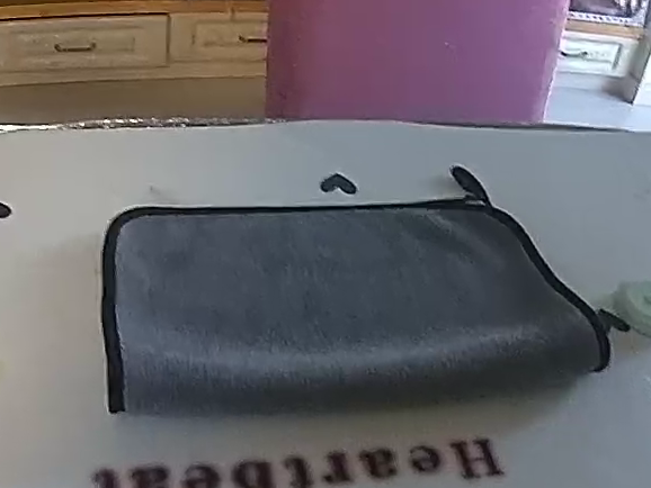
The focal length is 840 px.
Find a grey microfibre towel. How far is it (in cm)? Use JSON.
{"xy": [229, 312], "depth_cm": 49.9}
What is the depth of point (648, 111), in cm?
244.0
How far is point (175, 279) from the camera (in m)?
0.51
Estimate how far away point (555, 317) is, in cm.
50.0
